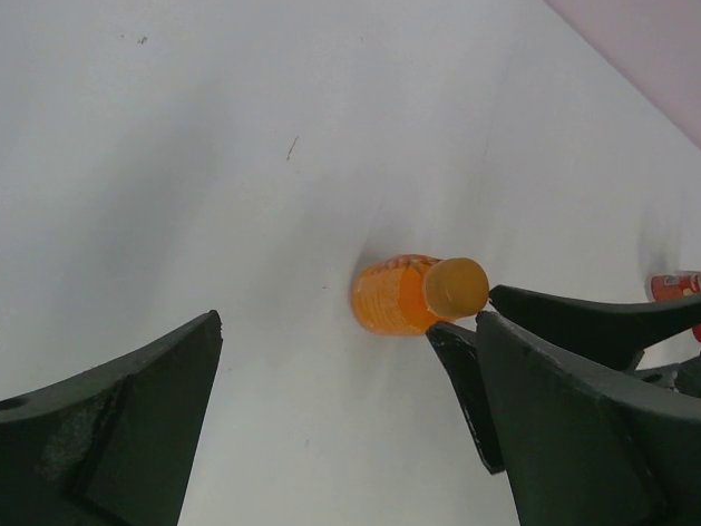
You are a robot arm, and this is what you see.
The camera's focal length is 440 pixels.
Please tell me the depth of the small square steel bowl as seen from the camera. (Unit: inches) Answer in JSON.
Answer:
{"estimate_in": null}
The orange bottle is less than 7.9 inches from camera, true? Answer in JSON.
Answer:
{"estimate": false}
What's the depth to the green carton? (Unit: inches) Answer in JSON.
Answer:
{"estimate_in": null}
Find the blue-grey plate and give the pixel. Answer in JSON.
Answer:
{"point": null}
